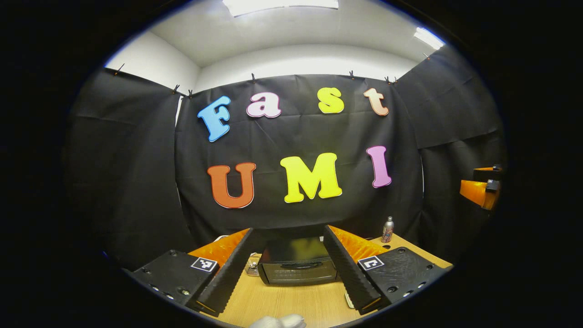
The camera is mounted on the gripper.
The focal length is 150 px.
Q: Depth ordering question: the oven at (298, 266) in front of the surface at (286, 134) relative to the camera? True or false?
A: true
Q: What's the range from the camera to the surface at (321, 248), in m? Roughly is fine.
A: 0.44 m
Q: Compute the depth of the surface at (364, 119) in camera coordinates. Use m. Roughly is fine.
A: 0.83 m
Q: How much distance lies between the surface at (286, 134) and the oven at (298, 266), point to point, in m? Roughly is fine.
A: 0.76 m
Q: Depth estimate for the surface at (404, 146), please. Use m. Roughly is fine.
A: 0.77 m
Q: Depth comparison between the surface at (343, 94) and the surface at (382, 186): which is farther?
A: the surface at (343, 94)
